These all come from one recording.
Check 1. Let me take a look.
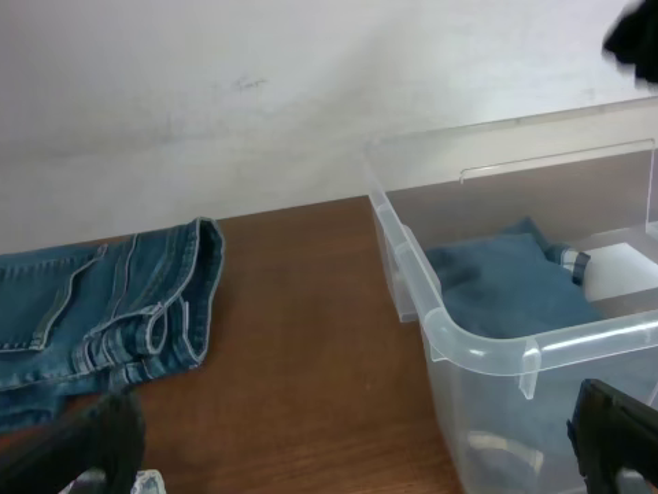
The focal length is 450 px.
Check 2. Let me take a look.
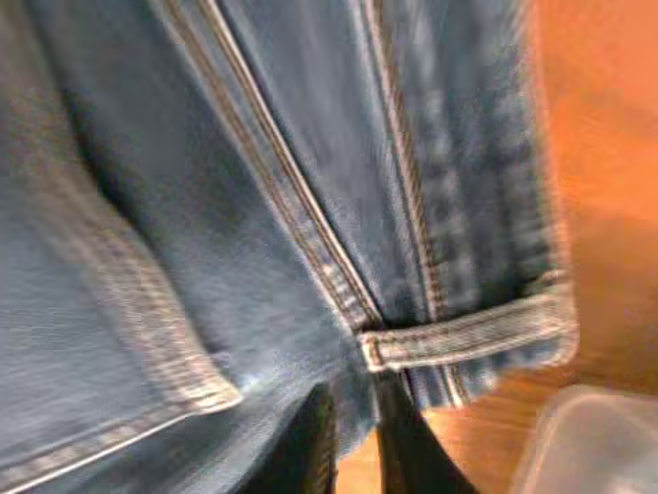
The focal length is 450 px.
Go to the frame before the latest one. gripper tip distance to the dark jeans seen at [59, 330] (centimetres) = 36.2
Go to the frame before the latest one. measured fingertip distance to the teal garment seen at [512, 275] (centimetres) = 25.9
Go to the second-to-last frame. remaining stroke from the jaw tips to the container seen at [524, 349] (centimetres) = 3.7
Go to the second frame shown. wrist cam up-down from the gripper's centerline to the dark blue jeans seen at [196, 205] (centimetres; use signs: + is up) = 1.7
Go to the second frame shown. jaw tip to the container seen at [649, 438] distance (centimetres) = 19.8
